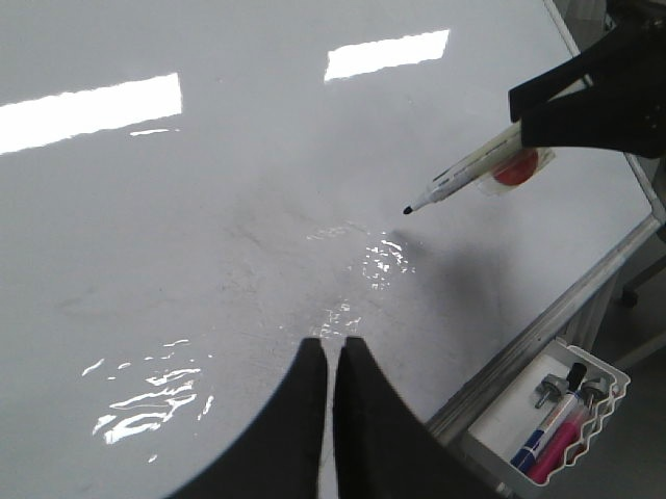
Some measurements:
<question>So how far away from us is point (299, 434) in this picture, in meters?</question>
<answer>0.075 m or so.</answer>
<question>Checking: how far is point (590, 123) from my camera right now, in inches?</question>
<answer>Around 10.8 in.</answer>
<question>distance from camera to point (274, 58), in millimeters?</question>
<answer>Roughly 359 mm.</answer>
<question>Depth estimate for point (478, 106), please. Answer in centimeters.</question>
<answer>Depth: 48.1 cm.</answer>
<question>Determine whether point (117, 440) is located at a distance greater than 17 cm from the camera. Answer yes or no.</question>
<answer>yes</answer>
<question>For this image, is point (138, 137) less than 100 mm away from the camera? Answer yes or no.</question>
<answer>no</answer>
